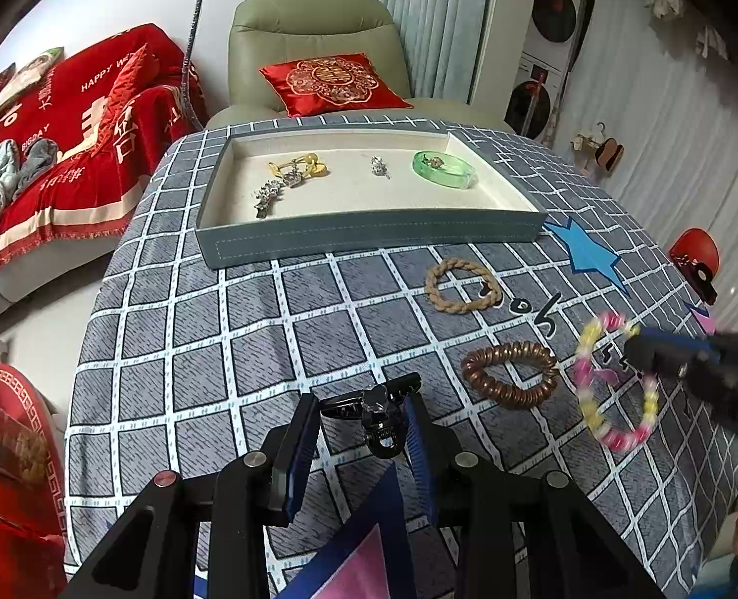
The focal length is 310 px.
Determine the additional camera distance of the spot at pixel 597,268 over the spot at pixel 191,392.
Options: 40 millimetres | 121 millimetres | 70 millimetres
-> 121 millimetres
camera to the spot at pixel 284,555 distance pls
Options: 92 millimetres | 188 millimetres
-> 92 millimetres
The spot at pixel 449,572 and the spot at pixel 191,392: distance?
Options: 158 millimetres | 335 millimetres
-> 158 millimetres
